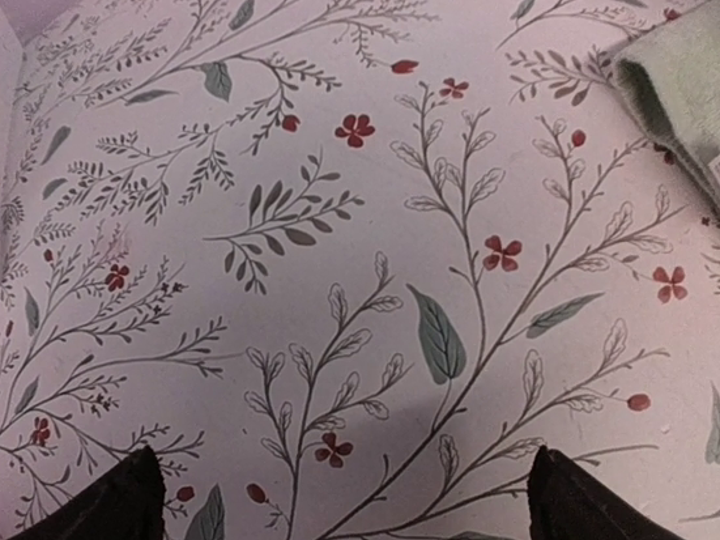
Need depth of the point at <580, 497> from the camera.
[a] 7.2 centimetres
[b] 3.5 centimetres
a
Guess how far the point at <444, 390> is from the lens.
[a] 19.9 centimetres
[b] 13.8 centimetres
b
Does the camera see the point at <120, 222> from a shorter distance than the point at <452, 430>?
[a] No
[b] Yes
a
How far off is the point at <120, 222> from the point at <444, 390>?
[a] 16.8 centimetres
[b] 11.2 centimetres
a
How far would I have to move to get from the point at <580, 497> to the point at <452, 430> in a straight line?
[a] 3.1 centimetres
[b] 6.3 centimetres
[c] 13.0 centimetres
b
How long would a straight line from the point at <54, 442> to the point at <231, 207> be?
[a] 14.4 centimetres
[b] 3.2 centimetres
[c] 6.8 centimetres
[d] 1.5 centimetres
a
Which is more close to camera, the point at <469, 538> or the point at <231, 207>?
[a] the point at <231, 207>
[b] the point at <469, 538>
b
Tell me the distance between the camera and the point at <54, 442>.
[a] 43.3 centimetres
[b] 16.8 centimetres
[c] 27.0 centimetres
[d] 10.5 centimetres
b
